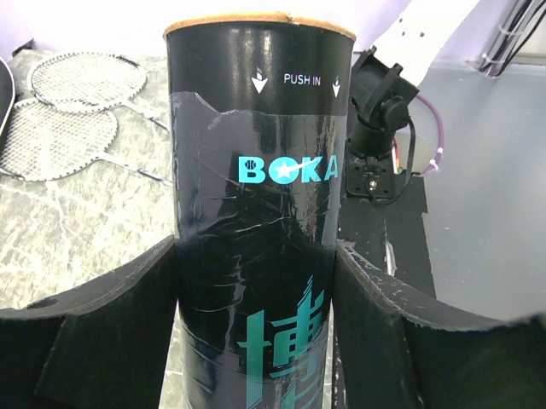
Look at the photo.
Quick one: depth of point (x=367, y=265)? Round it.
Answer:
Maybe 4 in.
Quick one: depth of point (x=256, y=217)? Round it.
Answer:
Maybe 4 in.
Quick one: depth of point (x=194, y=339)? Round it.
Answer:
Maybe 5 in.
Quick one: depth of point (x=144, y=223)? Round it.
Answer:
Maybe 18 in.
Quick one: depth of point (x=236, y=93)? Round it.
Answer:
Maybe 4 in.
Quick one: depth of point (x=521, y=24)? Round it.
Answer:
Maybe 23 in.
